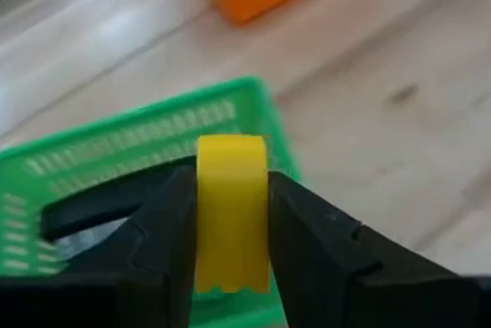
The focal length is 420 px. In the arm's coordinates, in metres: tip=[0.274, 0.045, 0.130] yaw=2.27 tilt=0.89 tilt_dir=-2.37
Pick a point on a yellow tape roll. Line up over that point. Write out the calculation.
Yellow tape roll: at (231, 201)
Spot straight below the gripper: (231, 188)
Error right in the picture ≈ -0.001 m
Error up in the picture ≈ -0.007 m
Picture right, in the arm's axes = (cos(yaw), sin(yaw)) = (cos(2.27), sin(2.27)) = (-0.644, 0.765)
Picture up, in the arm's axes = (-sin(yaw), cos(yaw)) = (-0.765, -0.644)
Move = error right × picture right + error up × picture up = -0.001 × (-0.644, 0.765) + (-0.007) × (-0.765, -0.644) = (0.006, 0.004) m
Goal = tip + move = (0.274, 0.045) + (0.006, 0.004) = (0.280, 0.049) m
Length of the move = √(0.006² + 0.004²) = 0.007 m
Lined up before the move (within 0.02 m)? 0.007 < 0.02, so yes
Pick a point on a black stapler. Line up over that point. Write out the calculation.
Black stapler: at (83, 218)
Spot straight below the gripper: (231, 188)
Error right in the picture ≈ -0.077 m
Error up in the picture ≈ 0.026 m (measured parallel to the ground, though from here the point appears below the landing spot)
Picture right, in the arm's axes = (cos(yaw), sin(yaw)) = (cos(2.27), sin(2.27)) = (-0.644, 0.765)
Picture up, in the arm's axes = (-sin(yaw), cos(yaw)) = (-0.765, -0.644)
Move = error right × picture right + error up × picture up = -0.077 × (-0.644, 0.765) + 0.026 × (-0.765, -0.644) = (0.030, -0.076) m
Goal = tip + move = (0.274, 0.045) + (0.030, -0.076) = (0.304, -0.031) m
Length of the move = √(0.030² + (-0.076)²) = 0.082 m
Lined up before the move (within 0.02 m)? 0.082 ≥ 0.02, so no
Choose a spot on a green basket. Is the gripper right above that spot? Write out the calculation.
Green basket: at (150, 158)
Spot straight below the gripper: (231, 188)
Error right in the picture ≈ -0.044 m
Error up in the picture ≈ 0.061 m
Picture right, in the arm's axes = (cos(yaw), sin(yaw)) = (cos(2.27), sin(2.27)) = (-0.644, 0.765)
Picture up, in the arm's axes = (-sin(yaw), cos(yaw)) = (-0.765, -0.644)
Move = error right × picture right + error up × picture up = -0.044 × (-0.644, 0.765) + 0.061 × (-0.765, -0.644) = (-0.018, -0.073) m
Goal = tip + move = (0.274, 0.045) + (-0.018, -0.073) = (0.256, -0.028) m
Length of the move = √((-0.018)² + (-0.073)²) = 0.075 m
Lined up (within 0.02 m)? 0.075 ≥ 0.02, so no
